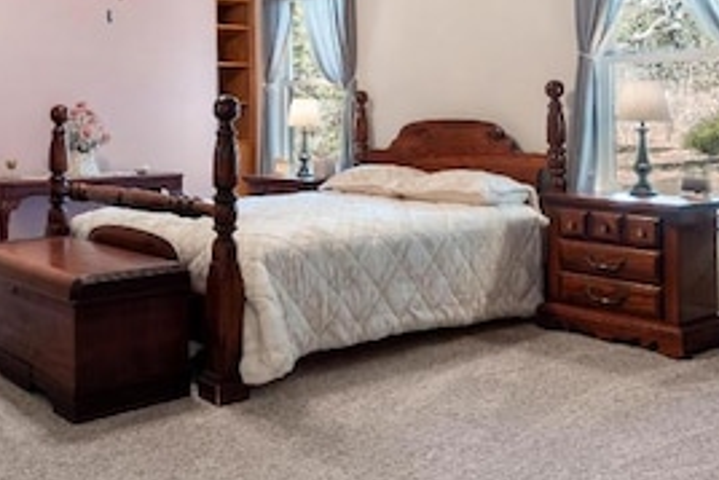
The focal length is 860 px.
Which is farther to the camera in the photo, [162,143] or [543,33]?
[162,143]

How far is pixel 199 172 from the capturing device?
20.4ft

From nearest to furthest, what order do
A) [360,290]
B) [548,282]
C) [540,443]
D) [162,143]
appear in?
[540,443], [360,290], [548,282], [162,143]

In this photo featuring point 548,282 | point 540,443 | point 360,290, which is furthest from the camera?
point 548,282

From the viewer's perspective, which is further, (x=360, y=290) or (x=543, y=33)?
(x=543, y=33)

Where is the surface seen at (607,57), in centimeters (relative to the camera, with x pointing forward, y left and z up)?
(446, -127, 95)

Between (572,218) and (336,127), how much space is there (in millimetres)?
2323

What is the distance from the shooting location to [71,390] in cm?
291

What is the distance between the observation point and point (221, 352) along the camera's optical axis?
10.3ft

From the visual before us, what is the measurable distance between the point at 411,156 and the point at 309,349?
2127 mm

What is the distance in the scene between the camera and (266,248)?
3.28 meters

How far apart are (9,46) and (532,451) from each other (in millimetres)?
4050

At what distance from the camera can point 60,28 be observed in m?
5.38

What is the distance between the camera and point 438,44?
5.24 meters

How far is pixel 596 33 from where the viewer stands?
4411 mm

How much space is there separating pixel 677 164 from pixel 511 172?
83 cm

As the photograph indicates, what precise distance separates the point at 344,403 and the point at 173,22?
372 cm

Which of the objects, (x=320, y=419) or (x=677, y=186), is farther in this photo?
(x=677, y=186)

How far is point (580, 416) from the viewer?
311cm

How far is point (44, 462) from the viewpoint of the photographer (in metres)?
2.60

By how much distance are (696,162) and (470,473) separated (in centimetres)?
242

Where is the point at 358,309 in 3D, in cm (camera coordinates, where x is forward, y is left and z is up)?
(357, 1, -27)

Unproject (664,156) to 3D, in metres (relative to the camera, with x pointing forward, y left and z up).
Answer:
(4.42, -1.51, 0.43)
